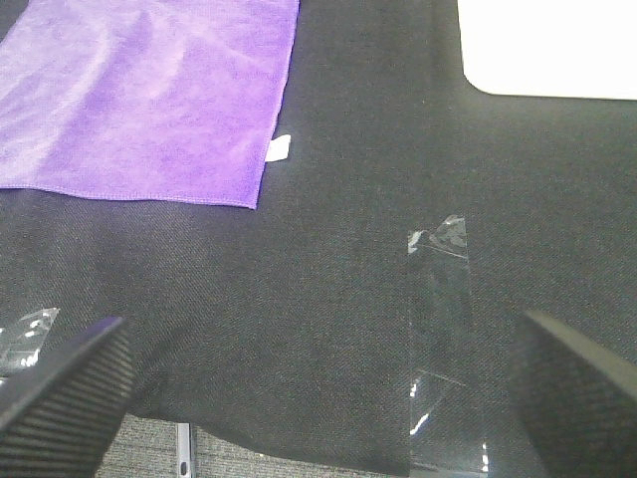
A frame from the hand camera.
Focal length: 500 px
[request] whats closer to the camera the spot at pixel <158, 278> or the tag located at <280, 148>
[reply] spot at pixel <158, 278>
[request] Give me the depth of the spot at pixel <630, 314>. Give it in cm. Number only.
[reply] 33.9
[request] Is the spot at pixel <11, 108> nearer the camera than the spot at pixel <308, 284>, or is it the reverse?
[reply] spot at pixel <308, 284>
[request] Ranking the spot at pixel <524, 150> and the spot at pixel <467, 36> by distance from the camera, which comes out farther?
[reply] spot at pixel <467, 36>
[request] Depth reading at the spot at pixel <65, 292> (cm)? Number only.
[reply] 36.4
